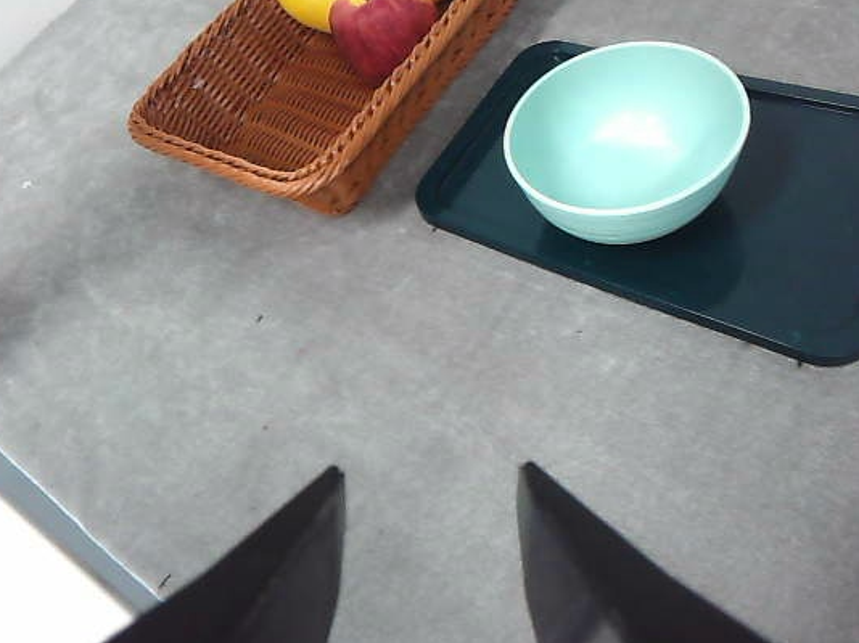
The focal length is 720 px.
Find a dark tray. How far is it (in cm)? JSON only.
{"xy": [795, 267], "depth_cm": 36.0}
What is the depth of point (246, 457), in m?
0.398
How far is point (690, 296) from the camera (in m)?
0.368
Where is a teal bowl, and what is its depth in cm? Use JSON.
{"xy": [624, 140], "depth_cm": 42.1}
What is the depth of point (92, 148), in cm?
60.9
